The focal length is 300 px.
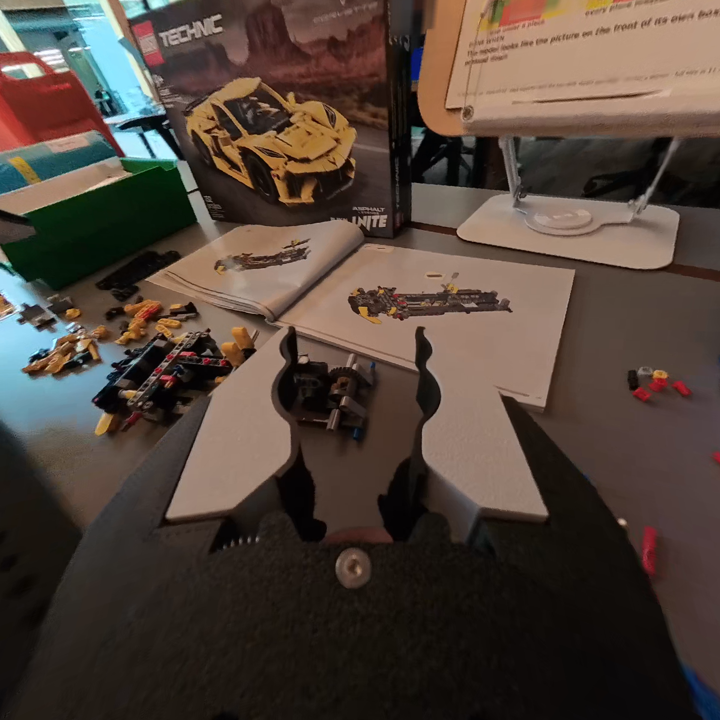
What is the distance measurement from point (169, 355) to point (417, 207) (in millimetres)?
427

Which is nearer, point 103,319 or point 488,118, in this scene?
point 488,118

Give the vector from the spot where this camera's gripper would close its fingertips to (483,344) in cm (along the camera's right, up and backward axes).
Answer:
(10.8, -0.1, -11.1)

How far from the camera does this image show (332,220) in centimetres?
43.3

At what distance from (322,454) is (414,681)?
0.586ft

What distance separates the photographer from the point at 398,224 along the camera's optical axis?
0.429 m

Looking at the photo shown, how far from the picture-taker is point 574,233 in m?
0.361

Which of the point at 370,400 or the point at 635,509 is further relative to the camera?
the point at 370,400

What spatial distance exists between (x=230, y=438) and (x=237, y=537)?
0.076 feet

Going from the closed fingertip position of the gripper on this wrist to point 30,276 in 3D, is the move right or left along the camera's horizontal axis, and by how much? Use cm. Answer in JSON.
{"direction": "left", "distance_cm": 46.4}

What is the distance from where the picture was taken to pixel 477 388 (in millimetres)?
95

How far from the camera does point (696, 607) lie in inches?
5.35

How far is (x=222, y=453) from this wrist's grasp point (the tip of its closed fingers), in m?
0.093

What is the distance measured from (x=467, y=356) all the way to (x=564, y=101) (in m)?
0.238

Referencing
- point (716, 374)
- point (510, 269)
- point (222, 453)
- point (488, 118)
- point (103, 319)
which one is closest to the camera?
point (222, 453)

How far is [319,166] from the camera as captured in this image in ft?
1.337

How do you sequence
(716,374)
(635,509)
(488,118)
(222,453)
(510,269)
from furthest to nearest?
(510,269) → (488,118) → (716,374) → (635,509) → (222,453)

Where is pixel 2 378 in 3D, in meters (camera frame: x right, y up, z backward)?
(-0.383, -0.020, -0.324)

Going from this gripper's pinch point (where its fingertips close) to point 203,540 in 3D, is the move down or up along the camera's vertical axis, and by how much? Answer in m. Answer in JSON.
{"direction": "down", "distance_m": 0.049}

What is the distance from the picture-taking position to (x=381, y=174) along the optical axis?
0.378 metres

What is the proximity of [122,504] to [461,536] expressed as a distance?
73 mm

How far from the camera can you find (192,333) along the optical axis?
290 mm

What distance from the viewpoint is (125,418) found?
0.260 metres

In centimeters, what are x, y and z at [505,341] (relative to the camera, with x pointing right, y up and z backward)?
(12.6, 1.6, -26.2)

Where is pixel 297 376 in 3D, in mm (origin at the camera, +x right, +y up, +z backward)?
(-46, -12, -225)

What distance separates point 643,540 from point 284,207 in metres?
0.537

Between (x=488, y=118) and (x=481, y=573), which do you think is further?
(x=488, y=118)
